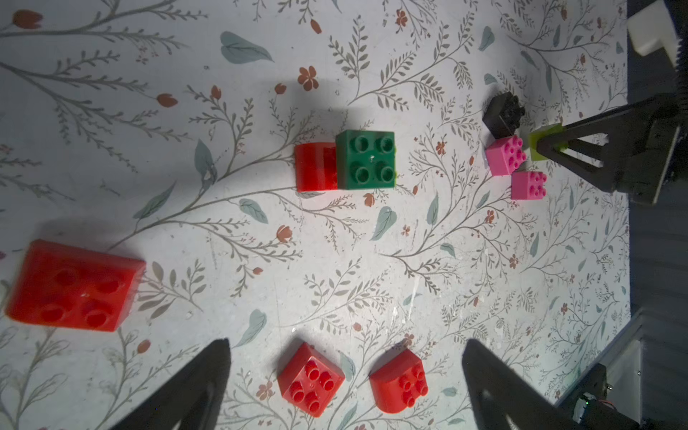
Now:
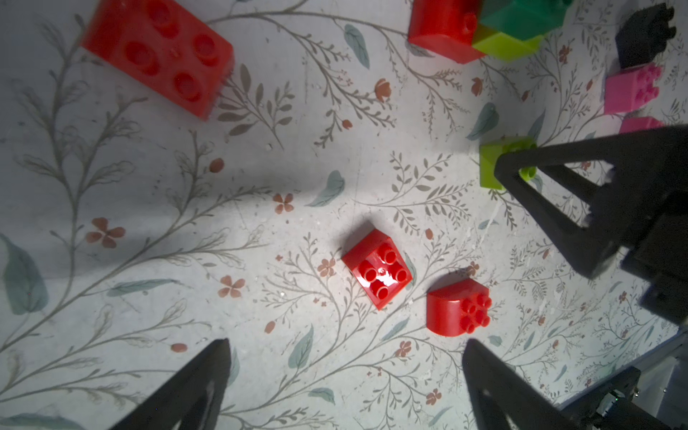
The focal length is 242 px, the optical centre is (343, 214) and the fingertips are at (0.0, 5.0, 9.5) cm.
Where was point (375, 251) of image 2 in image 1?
[300, 371]
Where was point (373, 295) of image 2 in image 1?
[307, 410]
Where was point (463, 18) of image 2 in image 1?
[332, 176]
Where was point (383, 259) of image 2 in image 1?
[308, 378]
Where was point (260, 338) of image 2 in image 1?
out of view
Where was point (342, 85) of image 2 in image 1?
[246, 243]
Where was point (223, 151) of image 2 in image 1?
[147, 333]
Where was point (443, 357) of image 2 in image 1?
[401, 425]
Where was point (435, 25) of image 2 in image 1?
[312, 184]
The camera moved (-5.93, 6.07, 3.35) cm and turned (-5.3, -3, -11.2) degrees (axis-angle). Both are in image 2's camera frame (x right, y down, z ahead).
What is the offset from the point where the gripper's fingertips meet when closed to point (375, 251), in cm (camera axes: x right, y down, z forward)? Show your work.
Match in image 1: (300, 371)
Lens distortion: small
Without the rotation = (300, 371) rotated by (5.3, 3, 11.2) degrees = (289, 330)
Shift in x = 289 − 375 = -86 px
Pixels from centre = 289 − 343 = -54 px
Depth = (focal length × move right − pixels from centre × move ahead) ÷ shift = (242 × (-5.93) − (-54) × 3.35) ÷ (-86) = (-1435.06 − (-180.9)) ÷ (-86) = -1254.16 ÷ (-86) = 14.6 cm
Right of the camera ≈ 1.9 cm
Down from the camera ≈ 2.1 cm
From the fingertips = (right, down, depth) − fingertips = (1.9, 2.1, 14.6) − (0.0, 5.0, 9.5) = (1.9, -2.9, 5.1) cm
Between the fingers? no
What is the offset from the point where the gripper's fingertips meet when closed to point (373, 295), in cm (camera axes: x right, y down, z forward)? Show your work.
Match in image 1: (307, 410)
Lens distortion: small
Without the rotation = (307, 410) rotated by (5.3, 3, 11.2) degrees = (289, 365)
Shift in x = 289 − 373 = -84 px
Pixels from centre = 289 − 343 = -54 px
Depth = (focal length × move right − pixels from centre × move ahead) ÷ shift = (242 × (-5.93) − (-54) × 3.35) ÷ (-84) = (-1435.06 − (-180.9)) ÷ (-84) = -1254.16 ÷ (-84) = 14.9 cm
Right of the camera ≈ 1.9 cm
Down from the camera ≈ 4.7 cm
From the fingertips = (right, down, depth) − fingertips = (1.9, 4.7, 14.9) − (0.0, 5.0, 9.5) = (1.9, -0.3, 5.4) cm
Between the fingers? no
